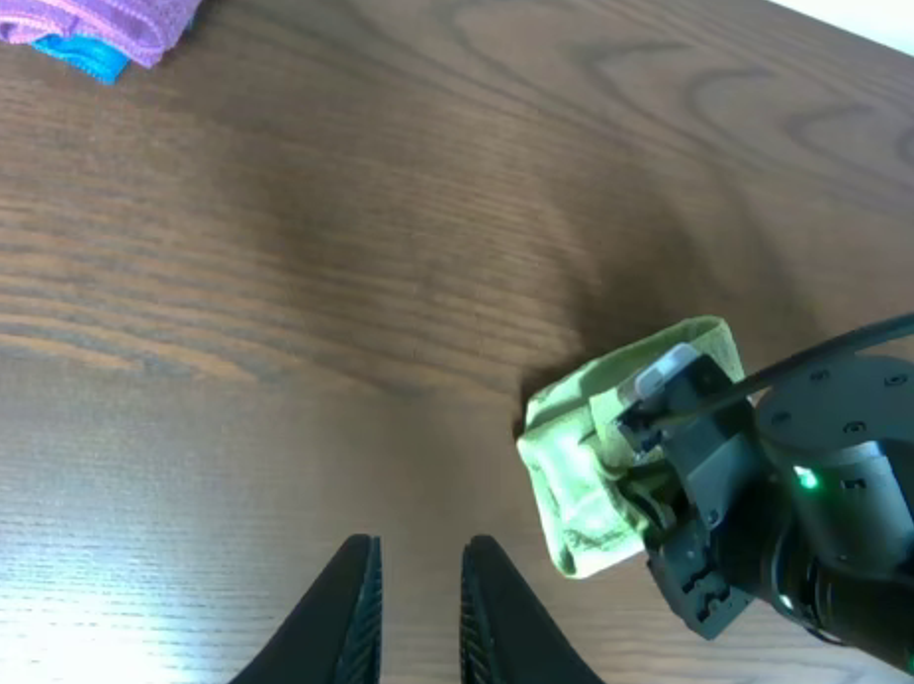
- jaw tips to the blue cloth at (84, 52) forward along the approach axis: 0.292 m
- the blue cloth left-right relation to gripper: Left
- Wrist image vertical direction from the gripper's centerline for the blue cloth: Up
